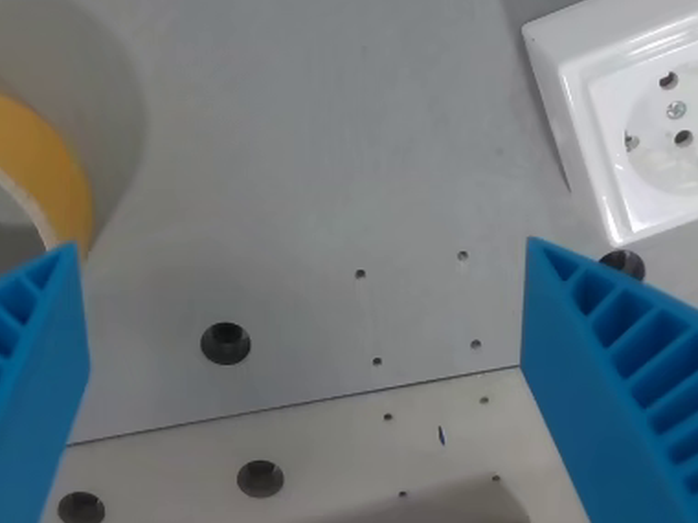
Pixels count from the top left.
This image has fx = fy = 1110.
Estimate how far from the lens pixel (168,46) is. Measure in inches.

13.7 in

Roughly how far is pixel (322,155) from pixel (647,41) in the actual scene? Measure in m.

0.110 m

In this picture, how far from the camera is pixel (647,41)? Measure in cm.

30.8 cm

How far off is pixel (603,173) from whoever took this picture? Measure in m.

0.323 m

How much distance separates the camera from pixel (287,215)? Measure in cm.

37.6 cm

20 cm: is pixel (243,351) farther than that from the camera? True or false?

True

